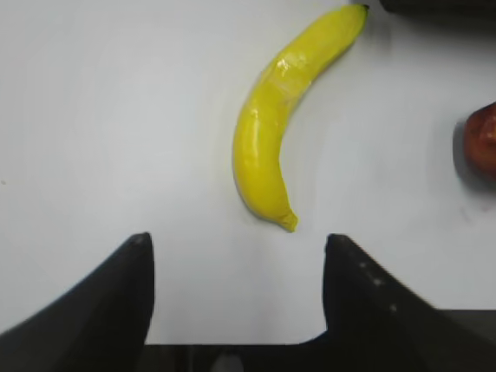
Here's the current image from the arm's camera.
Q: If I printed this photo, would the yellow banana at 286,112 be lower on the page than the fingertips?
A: no
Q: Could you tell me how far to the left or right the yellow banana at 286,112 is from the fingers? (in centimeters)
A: right 3.4 centimeters
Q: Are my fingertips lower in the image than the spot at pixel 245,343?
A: no
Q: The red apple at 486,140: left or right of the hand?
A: right
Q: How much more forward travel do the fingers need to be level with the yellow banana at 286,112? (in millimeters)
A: 183 millimeters
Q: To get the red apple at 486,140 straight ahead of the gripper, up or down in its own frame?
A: down
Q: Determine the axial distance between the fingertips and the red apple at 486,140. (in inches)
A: 7.3 inches
